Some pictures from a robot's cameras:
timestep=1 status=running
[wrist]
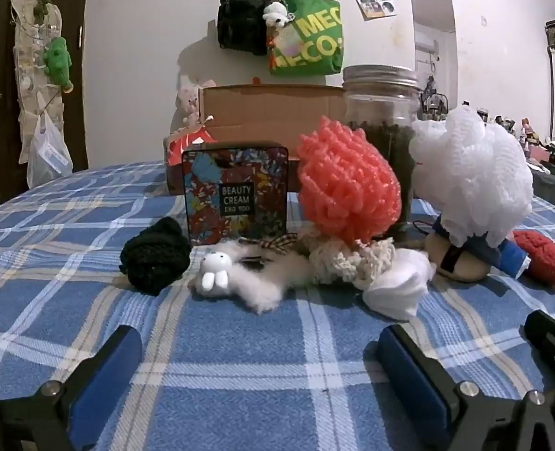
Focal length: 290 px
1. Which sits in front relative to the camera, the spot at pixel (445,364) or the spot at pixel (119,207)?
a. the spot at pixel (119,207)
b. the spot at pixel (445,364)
b
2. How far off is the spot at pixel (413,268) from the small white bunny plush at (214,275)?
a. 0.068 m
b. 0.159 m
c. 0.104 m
c
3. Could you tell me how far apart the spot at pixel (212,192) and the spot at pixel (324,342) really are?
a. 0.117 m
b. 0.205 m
a
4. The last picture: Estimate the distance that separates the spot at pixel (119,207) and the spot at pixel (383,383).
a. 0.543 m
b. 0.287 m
b
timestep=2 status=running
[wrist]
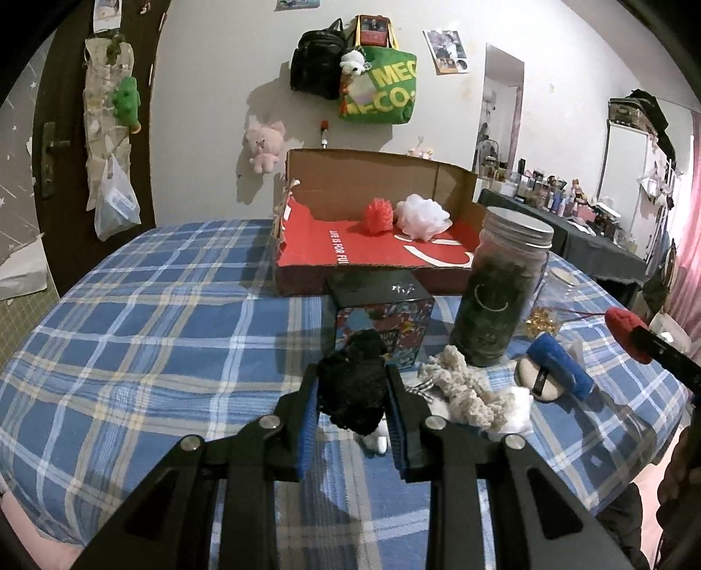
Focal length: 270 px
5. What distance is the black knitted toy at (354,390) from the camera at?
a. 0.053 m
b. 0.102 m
b
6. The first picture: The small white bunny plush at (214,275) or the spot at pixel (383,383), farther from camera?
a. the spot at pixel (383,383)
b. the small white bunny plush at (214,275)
b
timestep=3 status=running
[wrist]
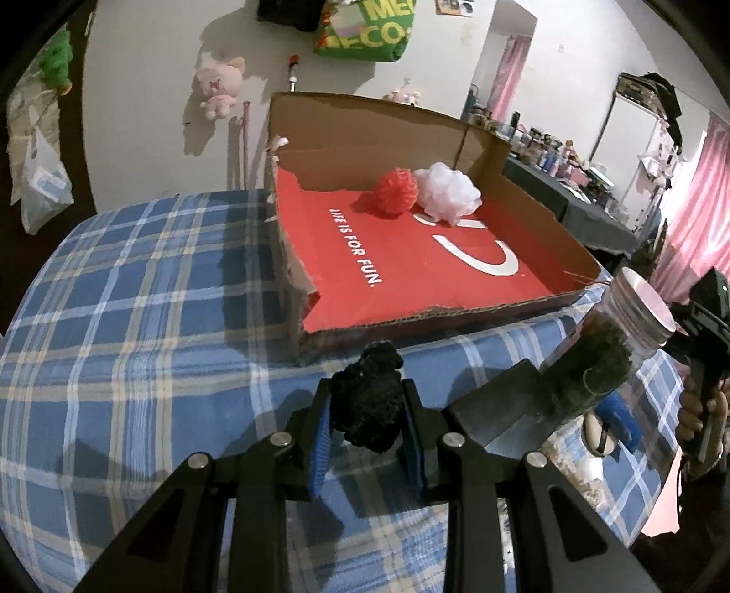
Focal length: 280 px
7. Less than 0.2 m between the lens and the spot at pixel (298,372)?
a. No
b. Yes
b
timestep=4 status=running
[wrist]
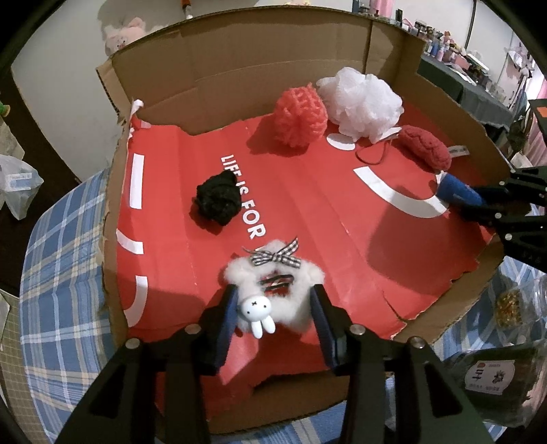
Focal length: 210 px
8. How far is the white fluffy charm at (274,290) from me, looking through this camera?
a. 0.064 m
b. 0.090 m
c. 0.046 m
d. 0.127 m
d
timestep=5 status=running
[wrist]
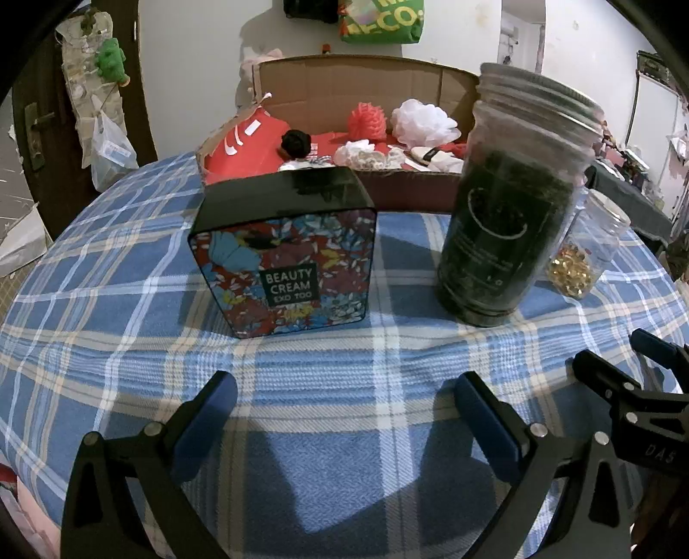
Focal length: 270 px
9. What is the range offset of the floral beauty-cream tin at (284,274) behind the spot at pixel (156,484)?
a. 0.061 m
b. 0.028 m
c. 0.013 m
a
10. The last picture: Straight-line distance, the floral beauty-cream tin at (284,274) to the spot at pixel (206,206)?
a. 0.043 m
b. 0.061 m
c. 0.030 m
a
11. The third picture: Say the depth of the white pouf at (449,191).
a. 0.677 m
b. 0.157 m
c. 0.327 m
c
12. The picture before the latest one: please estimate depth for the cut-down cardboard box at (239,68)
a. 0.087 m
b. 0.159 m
b
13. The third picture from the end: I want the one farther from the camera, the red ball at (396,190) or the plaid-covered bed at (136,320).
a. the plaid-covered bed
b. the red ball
b
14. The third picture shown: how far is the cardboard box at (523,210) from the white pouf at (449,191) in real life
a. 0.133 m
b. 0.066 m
a
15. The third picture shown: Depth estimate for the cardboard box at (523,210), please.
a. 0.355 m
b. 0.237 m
a
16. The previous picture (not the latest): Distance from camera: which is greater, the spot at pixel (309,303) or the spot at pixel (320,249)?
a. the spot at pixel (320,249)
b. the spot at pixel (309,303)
a
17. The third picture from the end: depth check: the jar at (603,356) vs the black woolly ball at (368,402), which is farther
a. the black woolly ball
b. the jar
b
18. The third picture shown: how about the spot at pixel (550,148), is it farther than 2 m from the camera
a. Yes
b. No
b
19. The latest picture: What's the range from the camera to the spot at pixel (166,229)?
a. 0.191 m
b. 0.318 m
a
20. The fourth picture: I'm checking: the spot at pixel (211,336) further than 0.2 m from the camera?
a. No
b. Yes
a
